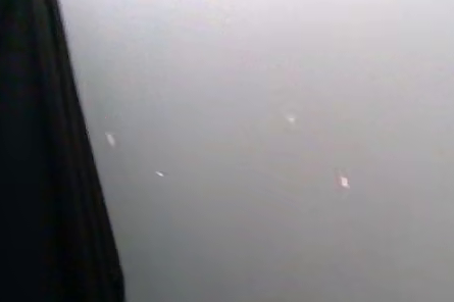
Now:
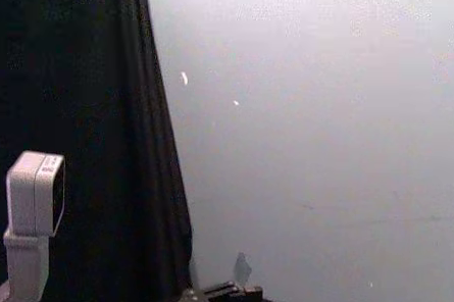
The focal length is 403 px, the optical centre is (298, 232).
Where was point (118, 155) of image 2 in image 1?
[47, 210]
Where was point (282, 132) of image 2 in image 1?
[203, 211]
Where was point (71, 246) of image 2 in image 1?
out of view
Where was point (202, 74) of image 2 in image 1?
[129, 140]
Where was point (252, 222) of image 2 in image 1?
[180, 283]
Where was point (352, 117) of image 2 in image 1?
[261, 214]
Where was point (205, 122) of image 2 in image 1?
[133, 184]
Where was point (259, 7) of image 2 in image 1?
[179, 96]
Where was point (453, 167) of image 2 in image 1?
[341, 274]
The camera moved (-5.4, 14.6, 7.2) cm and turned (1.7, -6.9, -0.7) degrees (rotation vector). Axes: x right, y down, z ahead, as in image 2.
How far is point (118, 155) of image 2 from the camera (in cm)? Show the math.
Same point in image 1: (47, 210)
Lens distortion: small
Corrected for the turn = (47, 210) rotated by (-1.7, 6.9, 0.7) degrees = (110, 220)
Shift in y = 220 - 155 = 65 px
Pixels from centre = 220 - 232 = -12 px
Depth = (focal length * move down - pixels from centre * move ahead) / shift = (403 * 14.6 - (-12) * 7.2) / 65 = (5883.8 - (-86.4)) / 65 = 5970.2 / 65 = 91.8 cm
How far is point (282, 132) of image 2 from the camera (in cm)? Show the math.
Same point in image 1: (203, 211)
Lens distortion: small
Corrected for the turn = (203, 211) rotated by (-1.7, 6.9, 0.7) degrees = (253, 222)
Shift in y = 222 - 132 = 90 px
Pixels from centre = 222 - 232 = -10 px
Depth = (focal length * move down - pixels from centre * move ahead) / shift = (403 * 14.6 - (-10) * 7.2) / 90 = (5883.8 - (-72)) / 90 = 5955.8 / 90 = 66.2 cm
